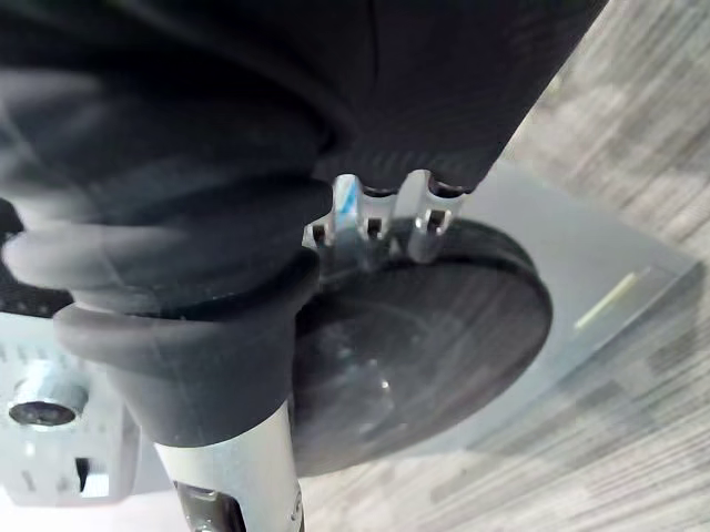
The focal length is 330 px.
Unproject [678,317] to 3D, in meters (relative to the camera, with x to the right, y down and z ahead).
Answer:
(0.471, 0.054, 0.470)

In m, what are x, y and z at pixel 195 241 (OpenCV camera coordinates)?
(-0.023, -0.006, 0.052)

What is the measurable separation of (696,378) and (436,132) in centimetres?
61.0

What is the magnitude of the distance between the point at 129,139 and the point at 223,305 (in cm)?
3.0

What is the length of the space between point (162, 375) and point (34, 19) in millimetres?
55

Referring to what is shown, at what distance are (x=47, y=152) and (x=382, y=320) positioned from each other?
14.8 centimetres

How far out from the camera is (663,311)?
48.5cm

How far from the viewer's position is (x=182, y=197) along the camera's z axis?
4.9cm

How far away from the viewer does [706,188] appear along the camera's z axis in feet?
1.493

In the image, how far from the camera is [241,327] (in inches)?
2.51

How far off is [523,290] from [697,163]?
52.2 centimetres

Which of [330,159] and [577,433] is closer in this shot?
[330,159]

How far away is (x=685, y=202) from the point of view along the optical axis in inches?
18.33

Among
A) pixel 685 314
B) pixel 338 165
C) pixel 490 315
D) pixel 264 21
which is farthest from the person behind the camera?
pixel 685 314

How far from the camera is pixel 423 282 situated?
160 mm

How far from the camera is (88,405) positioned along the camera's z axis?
0.282m

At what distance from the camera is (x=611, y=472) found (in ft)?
1.690

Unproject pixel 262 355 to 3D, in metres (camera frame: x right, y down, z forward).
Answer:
(-0.018, 0.016, 0.071)

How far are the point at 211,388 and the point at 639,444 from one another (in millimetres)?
664

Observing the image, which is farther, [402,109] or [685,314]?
[685,314]

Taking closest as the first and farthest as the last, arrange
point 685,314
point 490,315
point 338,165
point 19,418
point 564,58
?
point 564,58
point 338,165
point 490,315
point 19,418
point 685,314

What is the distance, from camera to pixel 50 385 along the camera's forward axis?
254 mm

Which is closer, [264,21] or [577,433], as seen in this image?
[264,21]
